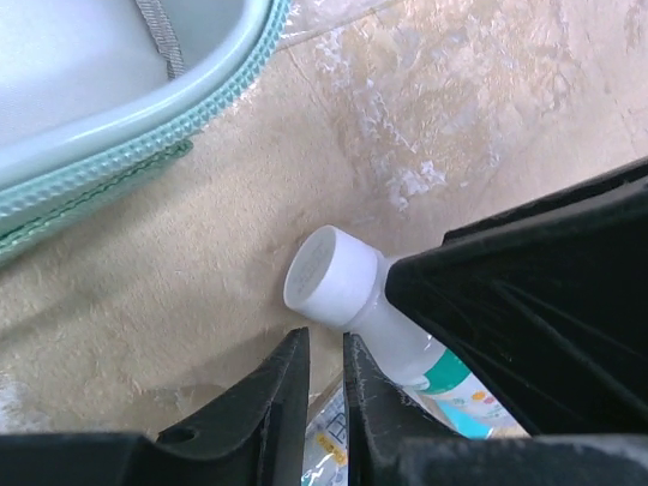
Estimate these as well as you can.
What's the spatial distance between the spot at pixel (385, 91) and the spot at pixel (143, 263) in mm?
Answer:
108
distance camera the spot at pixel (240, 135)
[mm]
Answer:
158
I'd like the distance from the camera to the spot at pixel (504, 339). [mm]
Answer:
107
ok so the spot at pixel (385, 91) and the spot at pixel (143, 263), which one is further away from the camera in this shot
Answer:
spot at pixel (385, 91)
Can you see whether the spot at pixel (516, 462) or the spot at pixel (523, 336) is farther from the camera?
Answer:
spot at pixel (523, 336)
